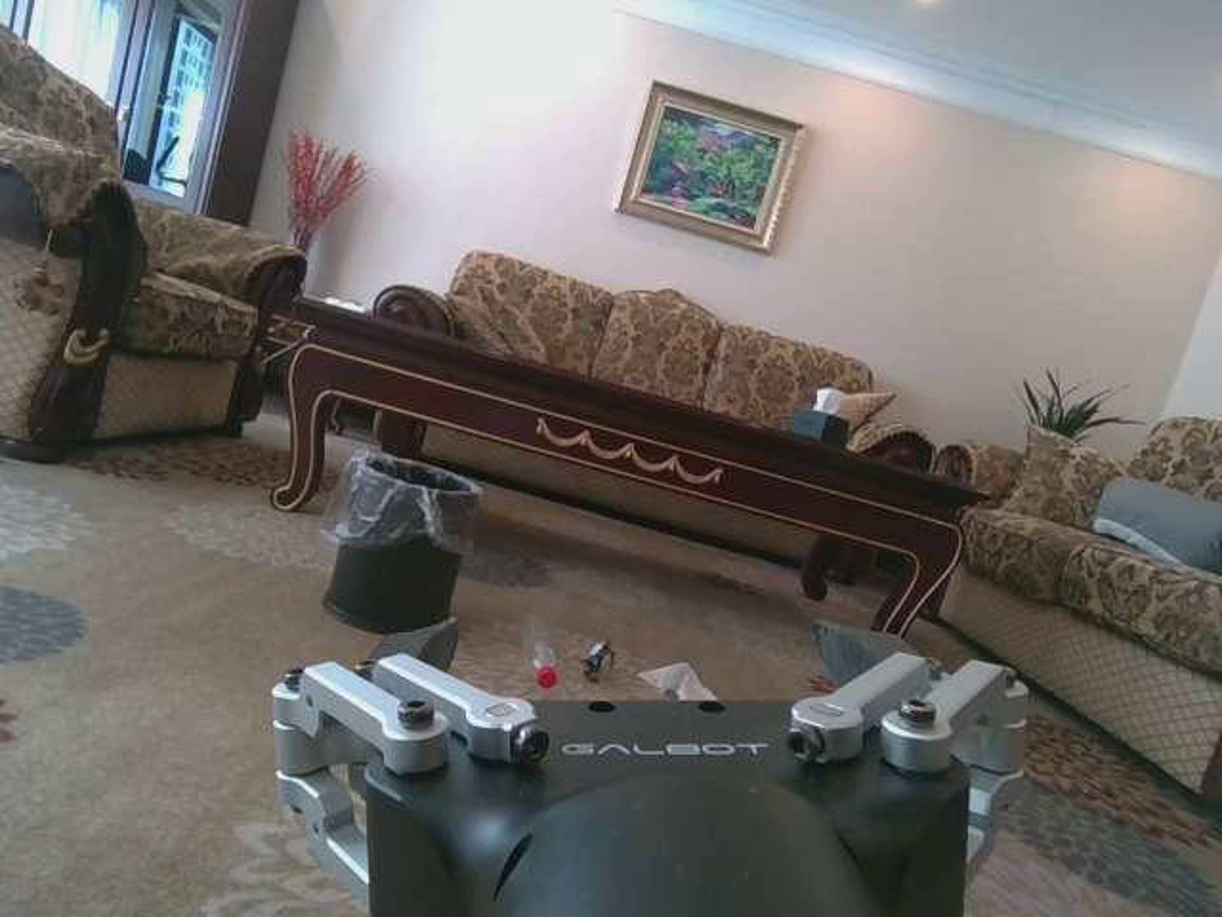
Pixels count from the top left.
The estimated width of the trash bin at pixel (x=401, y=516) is 24 centimeters.
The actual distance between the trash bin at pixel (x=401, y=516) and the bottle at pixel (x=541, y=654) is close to 32 centimeters.
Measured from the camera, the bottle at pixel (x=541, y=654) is 123 centimeters away.
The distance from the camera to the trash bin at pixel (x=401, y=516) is 122 centimeters.
